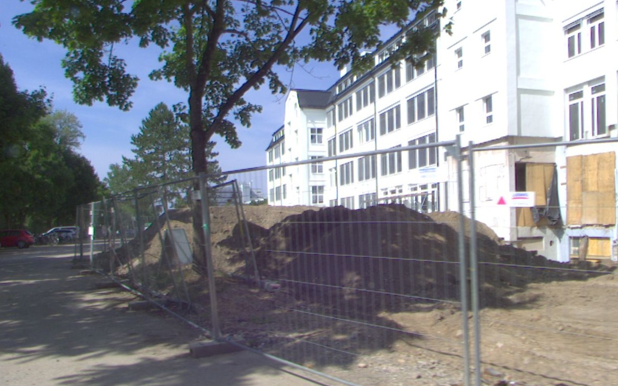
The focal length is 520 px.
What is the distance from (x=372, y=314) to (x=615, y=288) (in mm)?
5792

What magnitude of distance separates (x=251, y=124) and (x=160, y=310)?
8.30 m

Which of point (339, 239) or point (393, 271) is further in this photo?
point (339, 239)

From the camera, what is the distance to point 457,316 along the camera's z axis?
7.87 m

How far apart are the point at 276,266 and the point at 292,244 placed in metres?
0.98

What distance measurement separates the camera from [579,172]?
29548 mm

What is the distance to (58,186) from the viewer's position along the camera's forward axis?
181 ft

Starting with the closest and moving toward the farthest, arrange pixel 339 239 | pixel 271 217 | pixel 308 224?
pixel 339 239 → pixel 308 224 → pixel 271 217

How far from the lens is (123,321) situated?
801cm

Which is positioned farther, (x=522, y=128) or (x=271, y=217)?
(x=522, y=128)

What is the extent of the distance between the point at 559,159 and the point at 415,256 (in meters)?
23.5

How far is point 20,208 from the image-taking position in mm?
56970

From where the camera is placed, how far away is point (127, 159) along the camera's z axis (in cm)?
7177

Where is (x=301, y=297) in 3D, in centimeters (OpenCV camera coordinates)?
(-14, 192, 981)

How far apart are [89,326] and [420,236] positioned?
24.8 feet

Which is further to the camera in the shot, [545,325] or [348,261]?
[348,261]

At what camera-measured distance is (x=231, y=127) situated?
1513 centimetres

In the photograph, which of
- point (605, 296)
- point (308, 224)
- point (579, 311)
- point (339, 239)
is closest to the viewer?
point (579, 311)

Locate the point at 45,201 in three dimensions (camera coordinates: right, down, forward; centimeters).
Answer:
(-2707, 91, 5530)

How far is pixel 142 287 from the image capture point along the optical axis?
10.4 m

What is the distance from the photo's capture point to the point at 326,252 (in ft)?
41.0

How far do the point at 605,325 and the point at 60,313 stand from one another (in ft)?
27.8

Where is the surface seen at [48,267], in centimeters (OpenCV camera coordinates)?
(-861, 241, 1764)
